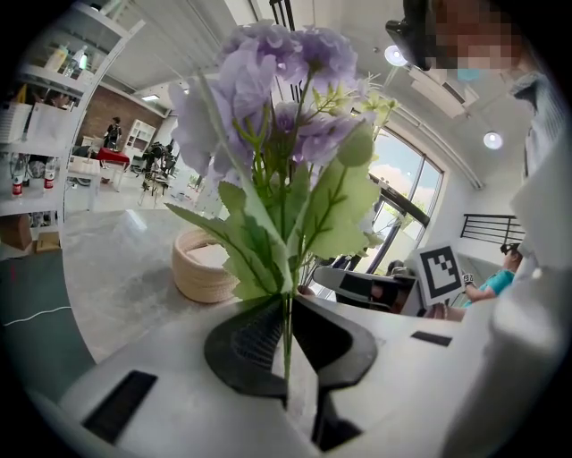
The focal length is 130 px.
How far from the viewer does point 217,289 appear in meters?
0.223

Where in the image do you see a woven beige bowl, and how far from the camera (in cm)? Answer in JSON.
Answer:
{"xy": [202, 268], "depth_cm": 19.2}

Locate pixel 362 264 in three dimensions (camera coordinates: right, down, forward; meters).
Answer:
(2.152, 0.984, 3.399)

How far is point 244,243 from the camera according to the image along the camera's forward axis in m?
0.101

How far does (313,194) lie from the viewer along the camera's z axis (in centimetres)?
9.6

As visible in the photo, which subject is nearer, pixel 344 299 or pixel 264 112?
pixel 264 112

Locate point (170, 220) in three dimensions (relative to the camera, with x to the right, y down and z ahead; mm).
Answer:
(-429, -32, 417)

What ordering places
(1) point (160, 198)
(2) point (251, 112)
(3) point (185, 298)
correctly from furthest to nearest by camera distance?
1. (1) point (160, 198)
2. (3) point (185, 298)
3. (2) point (251, 112)

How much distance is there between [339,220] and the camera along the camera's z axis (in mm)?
93

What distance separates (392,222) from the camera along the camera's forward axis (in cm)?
284.2

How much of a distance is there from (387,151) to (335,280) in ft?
14.626

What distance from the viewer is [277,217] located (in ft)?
0.334

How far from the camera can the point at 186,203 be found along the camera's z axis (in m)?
3.359

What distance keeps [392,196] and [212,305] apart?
3.826 meters

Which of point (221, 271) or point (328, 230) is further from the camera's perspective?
point (221, 271)

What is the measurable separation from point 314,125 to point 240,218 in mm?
98

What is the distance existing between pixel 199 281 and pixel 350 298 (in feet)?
0.767

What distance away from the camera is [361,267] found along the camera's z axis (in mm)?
3408
